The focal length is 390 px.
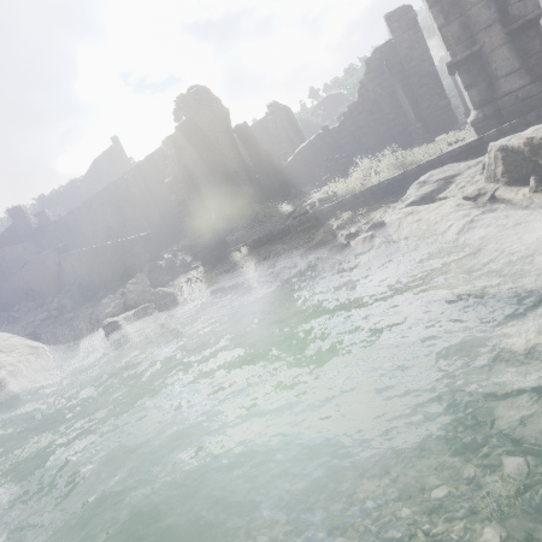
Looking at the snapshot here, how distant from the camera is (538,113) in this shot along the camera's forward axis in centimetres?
1016

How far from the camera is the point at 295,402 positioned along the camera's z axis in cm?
665

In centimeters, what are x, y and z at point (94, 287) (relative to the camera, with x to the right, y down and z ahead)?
(-969, 89, 2011)

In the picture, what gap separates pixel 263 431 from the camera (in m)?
6.32

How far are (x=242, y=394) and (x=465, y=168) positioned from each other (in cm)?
772

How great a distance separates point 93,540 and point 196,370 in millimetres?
3991

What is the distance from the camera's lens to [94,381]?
39.5ft

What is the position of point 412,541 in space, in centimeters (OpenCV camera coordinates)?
(123, 241, 372)

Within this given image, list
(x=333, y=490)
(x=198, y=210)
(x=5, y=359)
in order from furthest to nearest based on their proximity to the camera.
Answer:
(x=198, y=210), (x=5, y=359), (x=333, y=490)

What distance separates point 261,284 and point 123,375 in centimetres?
464

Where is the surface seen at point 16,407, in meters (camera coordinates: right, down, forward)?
(-7.77, 4.16, 11.06)

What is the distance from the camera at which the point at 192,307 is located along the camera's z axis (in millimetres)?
12937

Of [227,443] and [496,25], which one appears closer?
[227,443]

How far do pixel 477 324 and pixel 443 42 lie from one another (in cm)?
942

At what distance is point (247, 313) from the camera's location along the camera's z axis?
10252 millimetres

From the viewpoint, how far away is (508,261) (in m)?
5.63

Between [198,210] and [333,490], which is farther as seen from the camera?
[198,210]

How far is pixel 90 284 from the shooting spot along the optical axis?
792 inches

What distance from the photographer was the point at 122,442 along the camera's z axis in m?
7.54

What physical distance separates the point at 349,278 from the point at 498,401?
4271 mm

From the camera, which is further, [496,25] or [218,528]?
[496,25]

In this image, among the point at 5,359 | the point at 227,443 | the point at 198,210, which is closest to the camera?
the point at 227,443

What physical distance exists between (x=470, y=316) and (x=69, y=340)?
15.5 m
